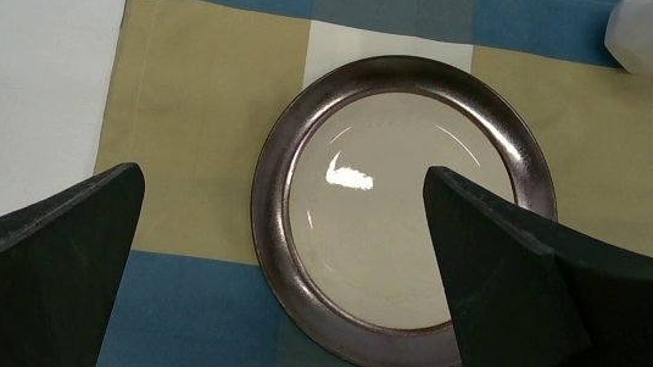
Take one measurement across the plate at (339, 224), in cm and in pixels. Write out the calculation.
Actual span ≈ 22.0 cm
Opposite edges: (309, 334), (475, 78)
Span in the image = √((475 - 309)² + (334 - 78)²) = 305 px
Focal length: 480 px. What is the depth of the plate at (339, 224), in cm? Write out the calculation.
Depth = focal length × actual span / span in the image = 480 × 22.0 / 305 = 34.6 cm
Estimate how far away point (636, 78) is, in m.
0.41
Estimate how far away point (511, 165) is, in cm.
35.9
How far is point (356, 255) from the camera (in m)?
0.34
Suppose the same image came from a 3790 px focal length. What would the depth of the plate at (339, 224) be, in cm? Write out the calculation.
Depth = focal length × actual span / span in the image = 3790 × 22.0 / 305 = 273.4 cm
